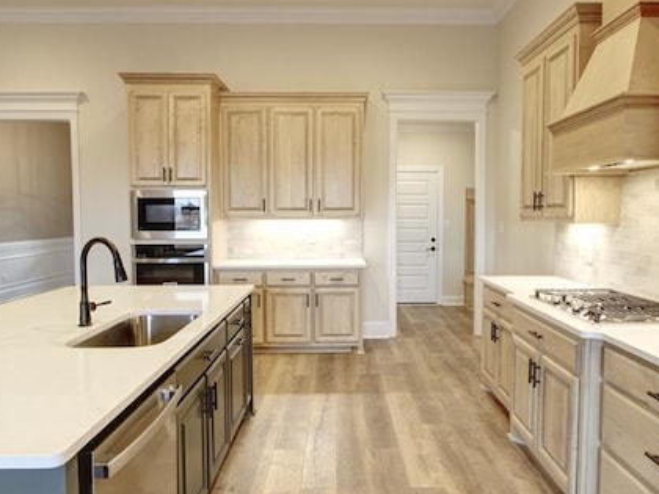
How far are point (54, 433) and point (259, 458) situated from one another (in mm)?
1941

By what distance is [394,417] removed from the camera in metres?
3.46

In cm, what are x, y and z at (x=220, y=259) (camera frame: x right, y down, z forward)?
(-112, 13, 515)

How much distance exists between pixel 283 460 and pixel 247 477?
26 cm

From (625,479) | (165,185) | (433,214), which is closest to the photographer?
(625,479)

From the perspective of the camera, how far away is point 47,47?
5.30 metres

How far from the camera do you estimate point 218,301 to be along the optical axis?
2.80 meters

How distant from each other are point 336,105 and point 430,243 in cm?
325

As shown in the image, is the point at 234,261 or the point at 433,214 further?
the point at 433,214

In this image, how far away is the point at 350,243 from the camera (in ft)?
18.0

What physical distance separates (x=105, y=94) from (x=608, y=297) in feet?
16.6

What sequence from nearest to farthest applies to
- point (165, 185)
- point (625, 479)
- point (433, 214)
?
point (625, 479) < point (165, 185) < point (433, 214)

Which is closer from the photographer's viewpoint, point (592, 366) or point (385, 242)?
point (592, 366)

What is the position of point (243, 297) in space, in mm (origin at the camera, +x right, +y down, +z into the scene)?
(-515, 301, 3030)

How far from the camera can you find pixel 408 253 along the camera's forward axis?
25.0 feet

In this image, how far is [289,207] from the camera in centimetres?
511

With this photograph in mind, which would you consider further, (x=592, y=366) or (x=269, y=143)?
(x=269, y=143)

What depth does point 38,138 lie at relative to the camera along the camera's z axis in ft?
27.1

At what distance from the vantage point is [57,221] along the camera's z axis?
28.7 ft

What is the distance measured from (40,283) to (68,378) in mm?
7960

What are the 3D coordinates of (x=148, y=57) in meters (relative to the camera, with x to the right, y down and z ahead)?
(-1.93, -2.02, 5.32)

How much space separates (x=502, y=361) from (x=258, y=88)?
3.70m

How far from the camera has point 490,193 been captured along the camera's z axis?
5456 mm
